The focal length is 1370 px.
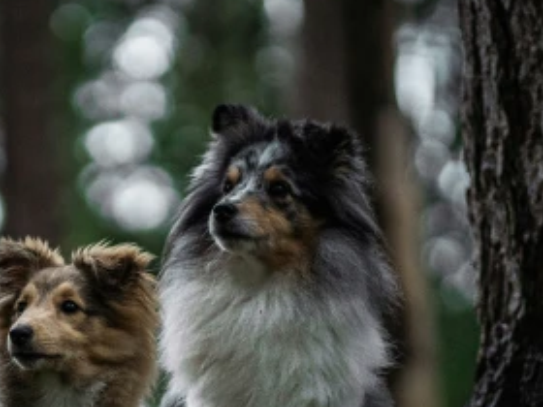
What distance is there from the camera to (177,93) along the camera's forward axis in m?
24.1

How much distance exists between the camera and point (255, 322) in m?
5.85

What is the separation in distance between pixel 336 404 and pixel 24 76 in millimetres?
9664

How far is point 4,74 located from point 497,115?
30.7 feet

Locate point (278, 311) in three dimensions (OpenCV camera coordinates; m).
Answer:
(0.03, 0.46, 5.85)

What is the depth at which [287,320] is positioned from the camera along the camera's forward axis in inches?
229

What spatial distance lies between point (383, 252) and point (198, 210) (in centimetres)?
84

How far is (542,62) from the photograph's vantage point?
20.4 ft

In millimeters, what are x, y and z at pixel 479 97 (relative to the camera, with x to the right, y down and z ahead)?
(936, -473, 6507)

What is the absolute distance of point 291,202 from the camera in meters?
5.93

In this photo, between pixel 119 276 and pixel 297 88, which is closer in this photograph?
pixel 119 276

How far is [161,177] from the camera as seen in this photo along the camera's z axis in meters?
24.2

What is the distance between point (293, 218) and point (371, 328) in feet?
1.91

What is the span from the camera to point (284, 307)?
5862 millimetres

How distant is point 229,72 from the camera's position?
924 inches

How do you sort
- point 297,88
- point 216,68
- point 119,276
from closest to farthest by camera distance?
1. point 119,276
2. point 297,88
3. point 216,68

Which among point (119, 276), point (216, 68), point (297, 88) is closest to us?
point (119, 276)

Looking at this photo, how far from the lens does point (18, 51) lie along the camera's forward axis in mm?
14842

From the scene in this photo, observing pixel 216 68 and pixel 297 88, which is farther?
pixel 216 68

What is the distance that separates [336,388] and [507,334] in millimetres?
933

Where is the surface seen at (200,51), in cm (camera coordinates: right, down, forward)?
(-118, -251, 2302)

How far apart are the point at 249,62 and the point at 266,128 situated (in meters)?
16.9
